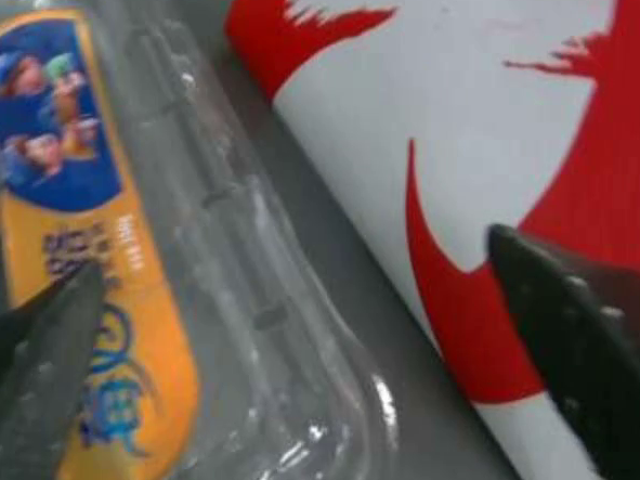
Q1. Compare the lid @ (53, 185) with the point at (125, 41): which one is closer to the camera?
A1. The lid @ (53, 185).

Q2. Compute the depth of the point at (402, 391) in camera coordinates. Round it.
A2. Approx. 21 cm.

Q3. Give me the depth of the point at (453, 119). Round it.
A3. Approx. 24 cm.

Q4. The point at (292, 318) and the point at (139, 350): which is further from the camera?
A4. The point at (292, 318).

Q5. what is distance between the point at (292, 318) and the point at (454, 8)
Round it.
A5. Approx. 12 cm.

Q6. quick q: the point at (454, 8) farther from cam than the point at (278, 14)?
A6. Nope.

